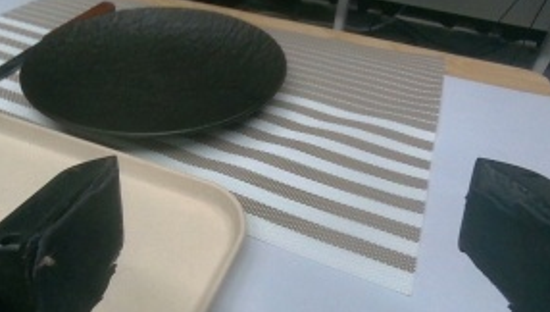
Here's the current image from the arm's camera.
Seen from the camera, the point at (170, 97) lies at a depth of 31.9 cm.
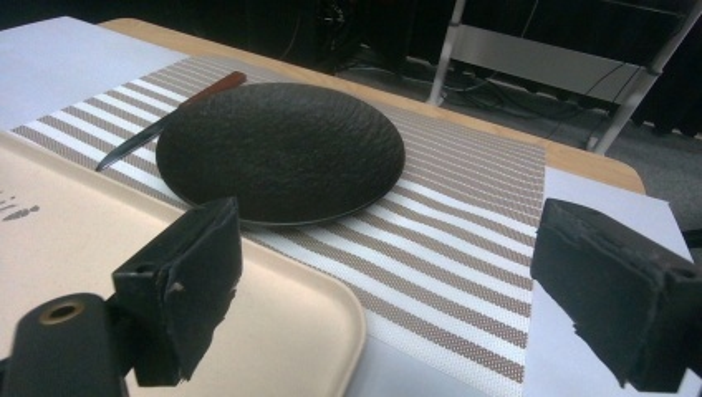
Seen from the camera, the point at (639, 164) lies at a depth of 156.0 cm.
